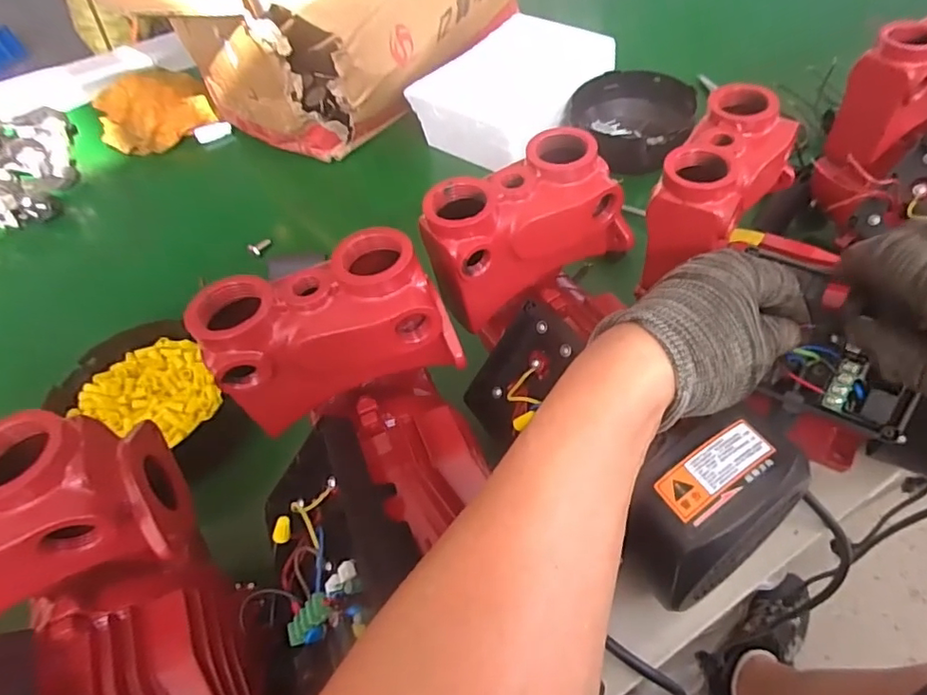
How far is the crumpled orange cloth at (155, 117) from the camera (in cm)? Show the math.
Opposite edges: (94, 108), (212, 108)
True size: about 15.9 cm
Size in pixels = 212 - 94 = 118 px
Focal length: about 550 px
Depth = focal length * true size / size in pixels = 550 * 15.9 / 118 = 74.1 cm
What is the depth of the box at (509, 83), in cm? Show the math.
Opposite edges: (431, 147), (599, 33)
True size: about 25.6 cm
Size in pixels = sqrt((599 - 431)^2 + (147 - 33)^2) = 203 px
Depth = focal length * true size / size in pixels = 550 * 25.6 / 203 = 69.4 cm
